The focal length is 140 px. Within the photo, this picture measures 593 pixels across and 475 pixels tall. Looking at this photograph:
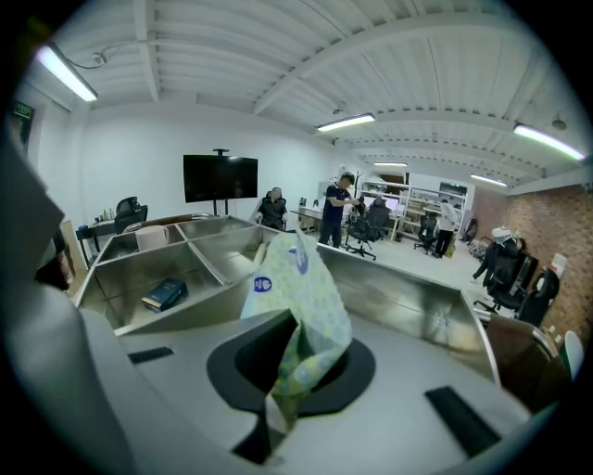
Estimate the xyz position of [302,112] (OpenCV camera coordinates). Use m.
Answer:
(0.121, -2.701, 2.437)

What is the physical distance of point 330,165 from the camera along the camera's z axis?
3.884 m

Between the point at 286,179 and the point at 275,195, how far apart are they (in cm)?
64.7

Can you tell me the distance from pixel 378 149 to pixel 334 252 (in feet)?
16.820

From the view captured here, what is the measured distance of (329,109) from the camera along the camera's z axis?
2.194 metres

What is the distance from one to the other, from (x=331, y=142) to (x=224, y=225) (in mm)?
4364

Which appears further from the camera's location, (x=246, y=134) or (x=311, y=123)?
(x=311, y=123)

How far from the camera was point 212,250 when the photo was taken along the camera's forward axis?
356mm

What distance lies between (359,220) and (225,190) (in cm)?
255.1

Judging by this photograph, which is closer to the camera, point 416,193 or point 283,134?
point 283,134

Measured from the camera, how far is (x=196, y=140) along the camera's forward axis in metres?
1.926

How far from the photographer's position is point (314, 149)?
11.225ft

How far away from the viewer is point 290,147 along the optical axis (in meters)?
3.040

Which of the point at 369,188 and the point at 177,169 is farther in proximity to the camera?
the point at 369,188

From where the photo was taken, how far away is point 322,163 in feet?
12.191

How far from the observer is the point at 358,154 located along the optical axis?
447.4 cm

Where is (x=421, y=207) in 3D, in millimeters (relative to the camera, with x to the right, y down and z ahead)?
(4044, -996, 3641)

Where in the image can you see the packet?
(298, 298)
